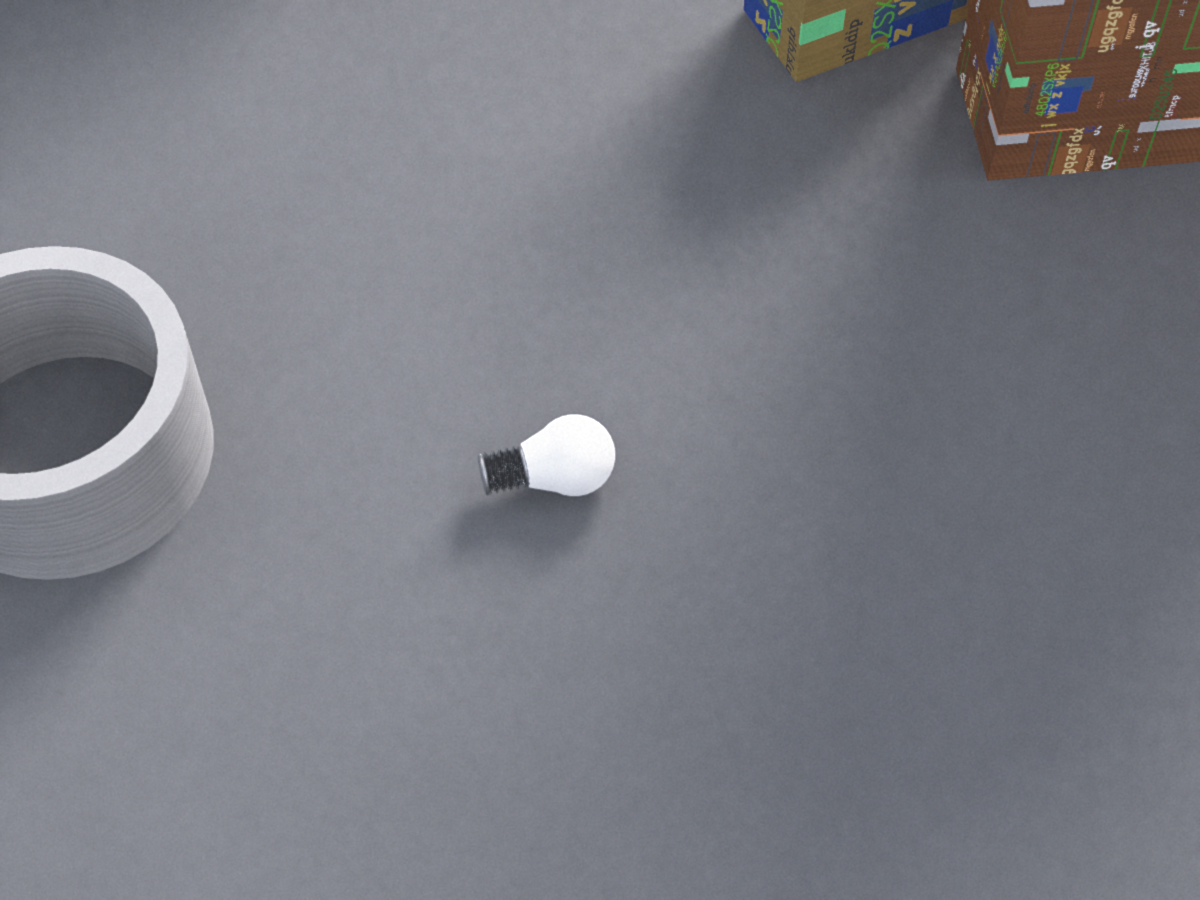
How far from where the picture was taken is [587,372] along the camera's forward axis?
0.659 m

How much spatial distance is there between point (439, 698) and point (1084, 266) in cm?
27.0

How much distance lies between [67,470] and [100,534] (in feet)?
0.096

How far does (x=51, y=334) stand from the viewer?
65.1 cm

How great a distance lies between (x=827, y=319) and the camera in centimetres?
67.0

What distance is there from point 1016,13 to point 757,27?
4.85 inches

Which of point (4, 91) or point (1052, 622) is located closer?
point (1052, 622)

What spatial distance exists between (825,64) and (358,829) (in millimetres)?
331

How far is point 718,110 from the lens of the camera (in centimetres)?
72.1

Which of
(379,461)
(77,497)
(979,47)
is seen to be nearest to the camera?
(77,497)

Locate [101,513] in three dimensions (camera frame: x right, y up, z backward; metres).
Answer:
(-0.150, -0.019, -0.595)

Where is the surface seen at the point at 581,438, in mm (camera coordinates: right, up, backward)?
(-6, 4, -615)

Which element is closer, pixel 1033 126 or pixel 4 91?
pixel 1033 126

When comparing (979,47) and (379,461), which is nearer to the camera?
(379,461)

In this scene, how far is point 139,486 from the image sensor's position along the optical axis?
59.8 cm

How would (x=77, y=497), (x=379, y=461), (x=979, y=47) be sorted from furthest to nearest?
(x=979, y=47)
(x=379, y=461)
(x=77, y=497)

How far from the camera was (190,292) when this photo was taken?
67.8 cm

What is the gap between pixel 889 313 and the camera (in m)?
0.672

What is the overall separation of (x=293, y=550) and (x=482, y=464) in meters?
0.066

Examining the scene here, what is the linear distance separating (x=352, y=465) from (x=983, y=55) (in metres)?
0.262

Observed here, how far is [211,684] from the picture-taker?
59.8cm

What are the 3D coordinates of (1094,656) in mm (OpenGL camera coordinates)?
(150, -63, -602)

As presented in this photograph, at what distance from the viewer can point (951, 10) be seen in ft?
2.413
